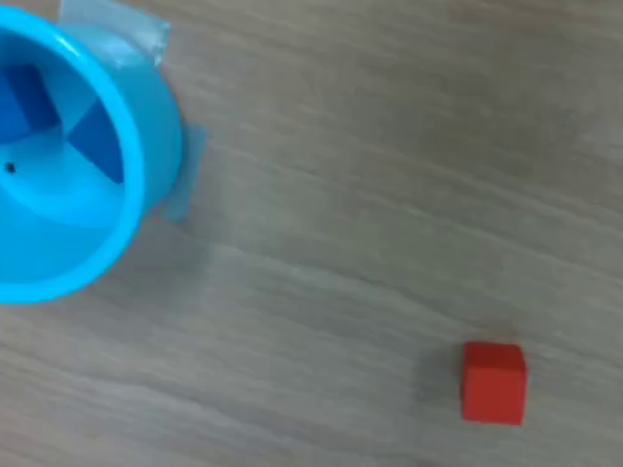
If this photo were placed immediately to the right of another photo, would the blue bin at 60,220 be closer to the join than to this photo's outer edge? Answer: Yes
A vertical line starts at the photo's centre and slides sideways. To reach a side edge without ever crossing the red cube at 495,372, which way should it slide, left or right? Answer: Left
